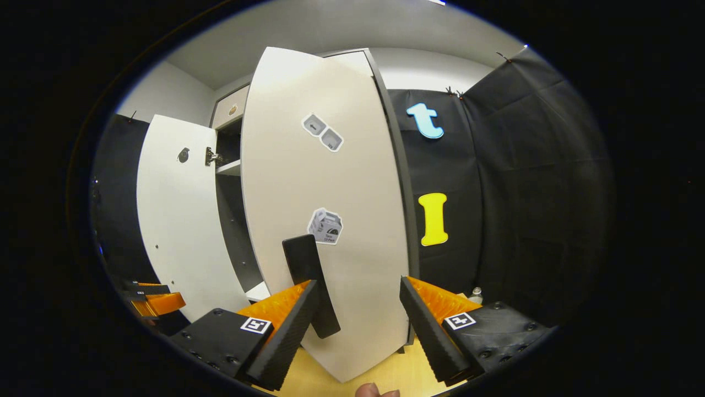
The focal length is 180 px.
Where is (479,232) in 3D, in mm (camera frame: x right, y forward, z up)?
(768, 882, -206)

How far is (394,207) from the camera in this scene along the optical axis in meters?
0.306

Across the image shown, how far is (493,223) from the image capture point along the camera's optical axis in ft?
2.587

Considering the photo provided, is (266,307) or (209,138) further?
(209,138)

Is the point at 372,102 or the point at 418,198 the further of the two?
the point at 418,198

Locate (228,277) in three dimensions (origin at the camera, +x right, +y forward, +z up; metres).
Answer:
(-0.352, 0.363, -0.235)

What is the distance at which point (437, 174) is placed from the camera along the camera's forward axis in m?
0.891

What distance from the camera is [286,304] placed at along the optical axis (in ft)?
0.320

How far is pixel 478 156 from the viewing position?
86.4cm

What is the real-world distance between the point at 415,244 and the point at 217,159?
56.3 centimetres

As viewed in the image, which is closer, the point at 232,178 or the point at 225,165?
the point at 225,165

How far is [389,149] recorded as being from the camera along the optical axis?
12.07 inches

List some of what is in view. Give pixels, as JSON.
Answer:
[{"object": "dark door handle", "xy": [301, 259]}]

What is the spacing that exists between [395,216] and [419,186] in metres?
0.663

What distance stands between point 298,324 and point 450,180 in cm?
101.7

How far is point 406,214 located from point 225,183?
0.509m

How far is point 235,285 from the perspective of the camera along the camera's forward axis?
0.379 m

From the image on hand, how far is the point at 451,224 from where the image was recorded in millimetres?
889
